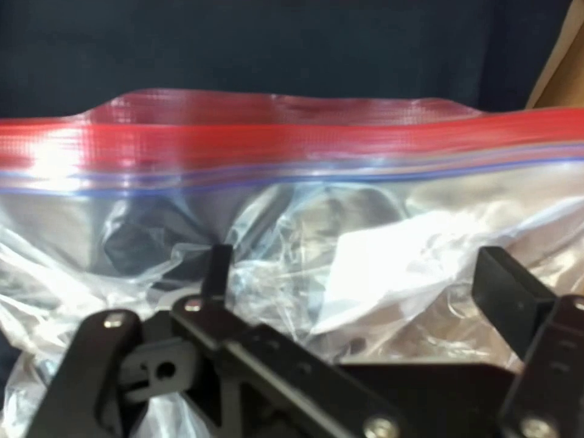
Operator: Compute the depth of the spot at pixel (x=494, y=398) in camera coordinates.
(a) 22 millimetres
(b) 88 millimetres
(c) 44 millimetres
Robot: (b)
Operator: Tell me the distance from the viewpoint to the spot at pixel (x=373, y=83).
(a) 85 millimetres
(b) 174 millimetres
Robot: (b)
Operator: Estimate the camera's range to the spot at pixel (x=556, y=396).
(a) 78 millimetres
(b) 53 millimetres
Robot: (a)
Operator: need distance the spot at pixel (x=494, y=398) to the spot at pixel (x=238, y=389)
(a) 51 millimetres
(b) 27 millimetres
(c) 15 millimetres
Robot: (a)
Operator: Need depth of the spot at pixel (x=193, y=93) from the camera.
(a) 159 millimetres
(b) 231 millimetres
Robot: (a)
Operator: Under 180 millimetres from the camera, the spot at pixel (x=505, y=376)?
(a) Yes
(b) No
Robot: (a)
